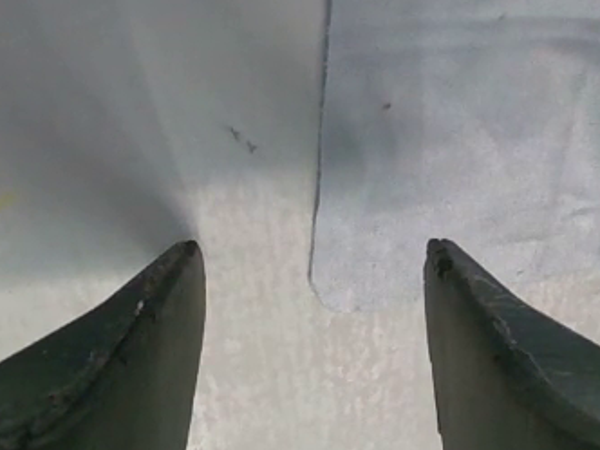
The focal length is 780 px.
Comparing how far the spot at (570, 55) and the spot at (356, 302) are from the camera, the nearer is the spot at (570, 55).
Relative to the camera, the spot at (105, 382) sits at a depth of 8.4 centimetres.
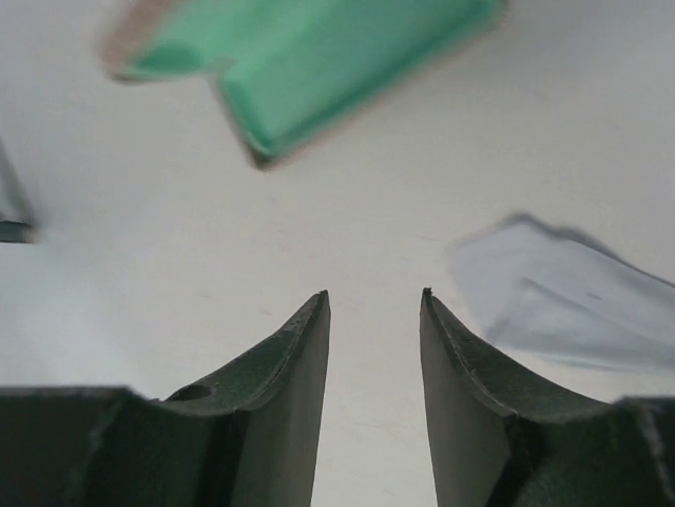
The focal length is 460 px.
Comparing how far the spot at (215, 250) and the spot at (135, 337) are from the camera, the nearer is the spot at (215, 250).
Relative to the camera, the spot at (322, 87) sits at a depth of 24.9 centimetres.
